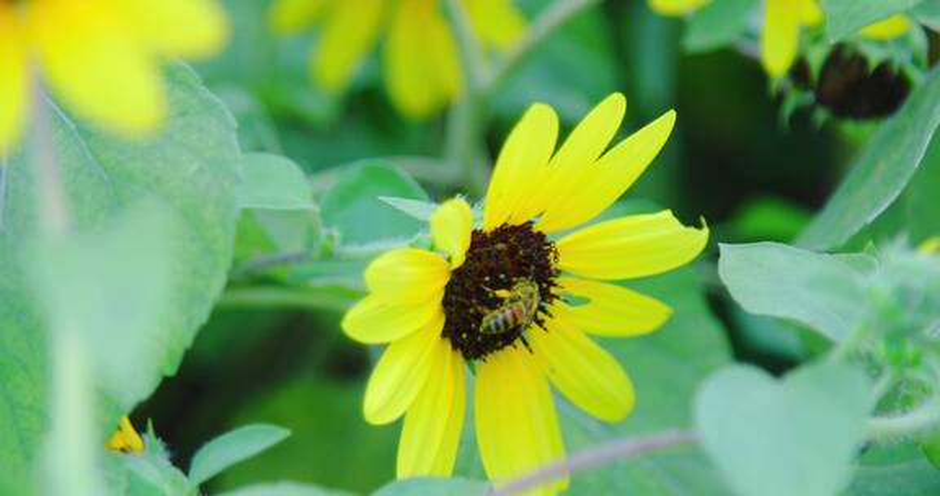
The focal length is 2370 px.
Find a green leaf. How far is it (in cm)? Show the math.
Location: (798, 284)
Edge pixels: (718, 265), (864, 301)
Size in the image = √((864 - 718)² + (301 - 265)²) = 150 px
Physical size ≈ 2.8 cm
Depth = focal length × physical size / size in the image = 2370 × 2.8 / 150 = 44.2 cm
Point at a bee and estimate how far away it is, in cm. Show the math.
Location: (513, 310)
Edge pixels: (483, 333), (537, 287)
Size in the image = √((537 - 483)² + (333 - 287)²) = 71 px
Physical size ≈ 1.5 cm
Depth = focal length × physical size / size in the image = 2370 × 1.5 / 71 = 50.1 cm
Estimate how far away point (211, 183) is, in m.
0.445
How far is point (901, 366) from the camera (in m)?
0.411
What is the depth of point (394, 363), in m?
0.458
